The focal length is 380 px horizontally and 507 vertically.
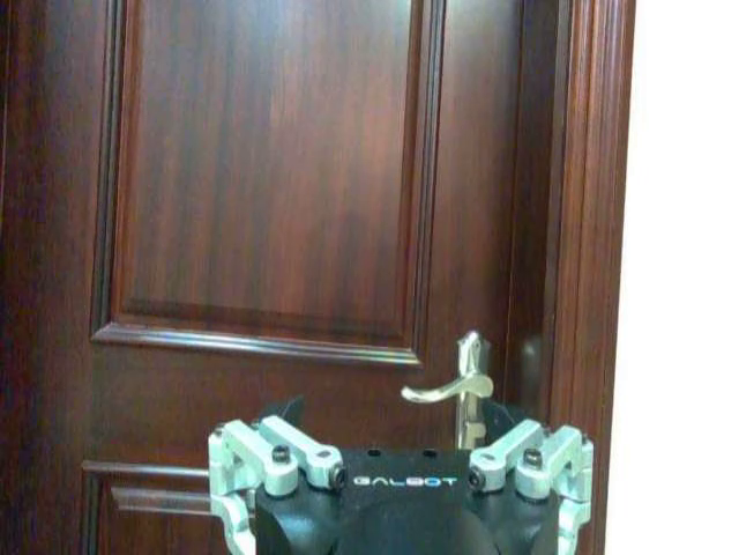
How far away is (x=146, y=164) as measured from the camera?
50.6 cm

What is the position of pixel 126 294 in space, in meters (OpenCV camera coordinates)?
(-0.332, 0.017, 0.502)

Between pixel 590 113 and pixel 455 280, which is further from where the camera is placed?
pixel 455 280

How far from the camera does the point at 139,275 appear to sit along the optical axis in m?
0.50

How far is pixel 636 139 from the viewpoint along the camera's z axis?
0.45m

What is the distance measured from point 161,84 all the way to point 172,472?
38.8 centimetres

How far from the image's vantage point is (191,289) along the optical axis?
1.660 ft

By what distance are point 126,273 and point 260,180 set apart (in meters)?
0.20

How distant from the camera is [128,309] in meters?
0.50

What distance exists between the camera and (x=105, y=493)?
0.50m

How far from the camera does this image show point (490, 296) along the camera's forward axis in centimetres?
51.6

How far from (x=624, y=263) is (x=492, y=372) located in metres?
0.19

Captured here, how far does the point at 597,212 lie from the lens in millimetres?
413

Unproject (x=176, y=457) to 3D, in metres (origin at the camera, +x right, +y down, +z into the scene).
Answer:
(-0.261, 0.177, 0.493)

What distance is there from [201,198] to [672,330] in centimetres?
60.9

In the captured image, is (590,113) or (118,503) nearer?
(590,113)

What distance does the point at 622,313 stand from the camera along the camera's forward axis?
1.472ft

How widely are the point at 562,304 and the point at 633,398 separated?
136mm

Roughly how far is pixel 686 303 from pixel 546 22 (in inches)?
12.09

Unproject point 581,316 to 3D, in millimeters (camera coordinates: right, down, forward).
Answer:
(227, 32, 413)
